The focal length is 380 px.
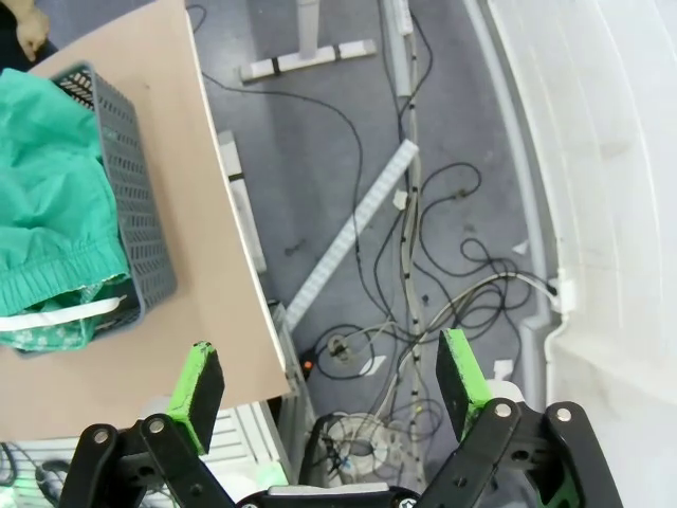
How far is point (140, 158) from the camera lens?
0.433 metres

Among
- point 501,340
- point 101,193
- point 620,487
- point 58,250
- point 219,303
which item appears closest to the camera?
point 58,250

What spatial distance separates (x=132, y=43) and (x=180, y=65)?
0.307 ft

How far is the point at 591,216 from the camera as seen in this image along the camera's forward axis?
1072 mm

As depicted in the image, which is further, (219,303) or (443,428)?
(443,428)

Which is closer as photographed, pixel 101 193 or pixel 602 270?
pixel 101 193

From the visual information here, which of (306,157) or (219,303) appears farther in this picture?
(306,157)

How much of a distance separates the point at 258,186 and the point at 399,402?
0.973 metres

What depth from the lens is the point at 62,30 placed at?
119.5cm

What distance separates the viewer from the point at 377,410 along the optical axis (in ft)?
4.694

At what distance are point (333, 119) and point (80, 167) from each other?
1138 millimetres

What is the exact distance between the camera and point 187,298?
0.472 m

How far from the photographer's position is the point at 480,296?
141.4 cm

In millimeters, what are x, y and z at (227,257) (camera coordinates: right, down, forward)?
(-138, -8, 469)

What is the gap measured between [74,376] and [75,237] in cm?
31.6

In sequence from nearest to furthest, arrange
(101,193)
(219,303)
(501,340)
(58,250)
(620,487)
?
(58,250) → (101,193) → (219,303) → (620,487) → (501,340)

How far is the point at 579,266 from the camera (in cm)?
121.2

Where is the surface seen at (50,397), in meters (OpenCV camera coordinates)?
(-0.472, 0.218, 0.477)

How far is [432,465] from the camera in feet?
4.839

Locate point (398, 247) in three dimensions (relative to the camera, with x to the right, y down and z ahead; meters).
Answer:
(0.214, -0.062, 1.378)

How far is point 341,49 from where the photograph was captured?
1.264m

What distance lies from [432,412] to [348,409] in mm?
340

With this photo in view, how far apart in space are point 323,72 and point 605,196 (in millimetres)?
1064
